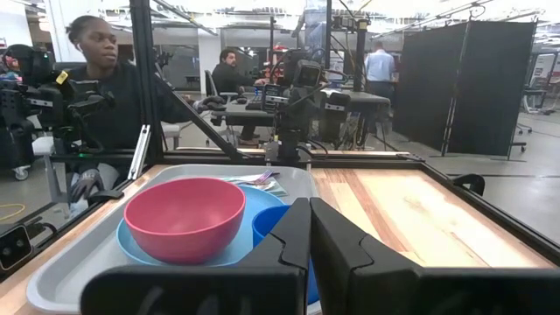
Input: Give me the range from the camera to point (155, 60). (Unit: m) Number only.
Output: 0.711
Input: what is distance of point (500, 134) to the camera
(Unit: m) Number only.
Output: 3.903
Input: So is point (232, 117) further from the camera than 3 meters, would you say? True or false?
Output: false
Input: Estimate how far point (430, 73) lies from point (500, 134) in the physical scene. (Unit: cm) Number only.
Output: 125.7
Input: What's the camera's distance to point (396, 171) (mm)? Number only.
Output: 756
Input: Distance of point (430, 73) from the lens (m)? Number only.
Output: 4.114
